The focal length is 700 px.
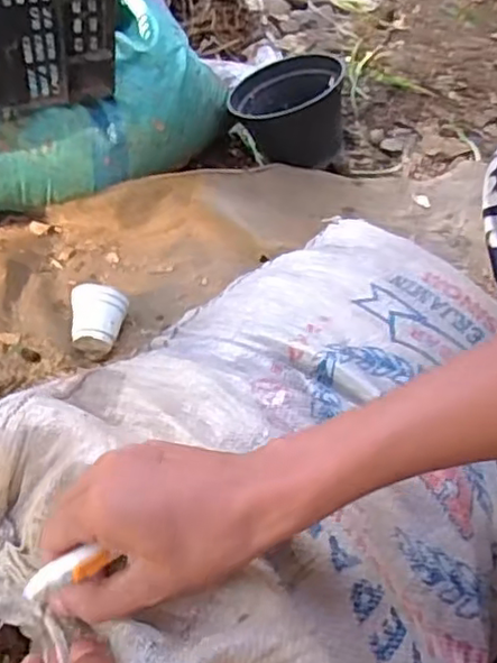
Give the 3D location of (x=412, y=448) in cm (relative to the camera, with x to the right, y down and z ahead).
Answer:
(8.9, 6.3, 37.8)

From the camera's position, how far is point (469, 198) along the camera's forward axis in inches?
42.43

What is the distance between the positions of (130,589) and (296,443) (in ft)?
0.39

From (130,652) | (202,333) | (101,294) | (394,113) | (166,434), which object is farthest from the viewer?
(394,113)

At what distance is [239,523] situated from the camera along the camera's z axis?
1.224ft

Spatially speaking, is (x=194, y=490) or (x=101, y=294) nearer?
(x=194, y=490)

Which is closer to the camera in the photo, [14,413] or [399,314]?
[14,413]

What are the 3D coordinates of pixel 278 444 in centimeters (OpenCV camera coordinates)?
(1.7, 6.4, 39.4)

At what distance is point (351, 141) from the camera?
1.20 meters

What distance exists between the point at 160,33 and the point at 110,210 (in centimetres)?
25.9

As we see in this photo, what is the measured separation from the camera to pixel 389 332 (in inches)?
27.51

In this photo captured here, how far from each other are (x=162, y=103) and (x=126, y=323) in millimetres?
303

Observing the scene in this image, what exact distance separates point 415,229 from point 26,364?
58.9 cm

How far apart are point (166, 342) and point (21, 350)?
28.7 cm

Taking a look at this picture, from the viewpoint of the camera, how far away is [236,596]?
1.309ft

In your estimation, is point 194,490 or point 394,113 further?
point 394,113

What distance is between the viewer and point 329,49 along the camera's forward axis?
132.0 cm

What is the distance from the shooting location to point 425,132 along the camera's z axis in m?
1.20

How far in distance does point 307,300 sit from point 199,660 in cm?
42.7

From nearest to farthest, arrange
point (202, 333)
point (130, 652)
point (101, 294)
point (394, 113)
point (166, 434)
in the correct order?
point (130, 652) → point (166, 434) → point (202, 333) → point (101, 294) → point (394, 113)

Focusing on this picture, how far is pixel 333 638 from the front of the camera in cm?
42.2

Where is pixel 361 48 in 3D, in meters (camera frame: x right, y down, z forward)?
(0.210, -0.523, 1.295)

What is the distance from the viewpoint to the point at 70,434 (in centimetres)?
46.9
